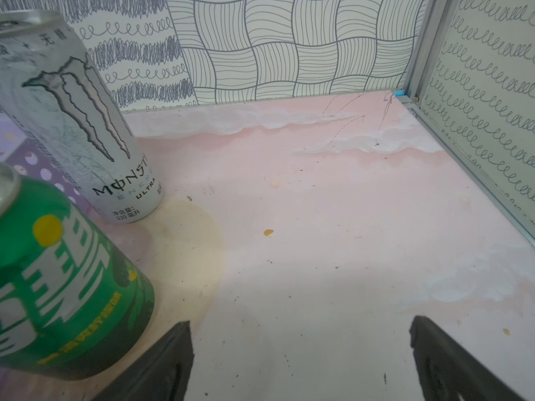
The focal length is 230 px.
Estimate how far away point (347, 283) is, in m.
0.19
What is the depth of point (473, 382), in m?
0.06
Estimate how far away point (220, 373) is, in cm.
14.8
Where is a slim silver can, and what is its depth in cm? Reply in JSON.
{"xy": [29, 63], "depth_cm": 12.9}
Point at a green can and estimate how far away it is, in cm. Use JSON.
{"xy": [62, 299], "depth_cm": 10.4}
